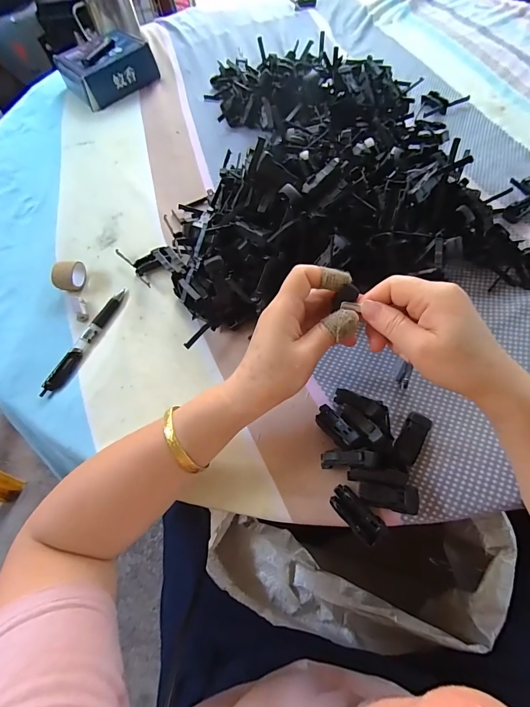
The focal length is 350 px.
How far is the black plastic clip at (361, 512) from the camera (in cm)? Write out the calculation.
Edges: (333, 490), (379, 536)
True size ≈ 5.2 cm
Size in the image = √((379 - 333)² + (536 - 490)²) = 65 px
Depth = focal length · true size / size in the image = 350 · 5.2 / 65 = 28.0 cm
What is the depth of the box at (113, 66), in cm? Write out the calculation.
Edges: (66, 87), (149, 46)
True size ≈ 17.1 cm
Size in the image = √((149 - 66)² + (87 - 46)²) = 93 px
Depth = focal length · true size / size in the image = 350 · 17.1 / 93 = 64.4 cm
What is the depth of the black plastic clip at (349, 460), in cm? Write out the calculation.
Edges: (320, 459), (378, 458)
True size ≈ 4.8 cm
Size in the image = √((378 - 320)² + (459 - 458)²) = 58 px
Depth = focal length · true size / size in the image = 350 · 4.8 / 58 = 29.0 cm
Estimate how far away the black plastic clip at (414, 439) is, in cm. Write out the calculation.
Edges: (423, 415), (399, 463)
True size ≈ 4.7 cm
Size in the image = √((423 - 399)² + (463 - 415)²) = 54 px
Depth = focal length · true size / size in the image = 350 · 4.7 / 54 = 30.5 cm
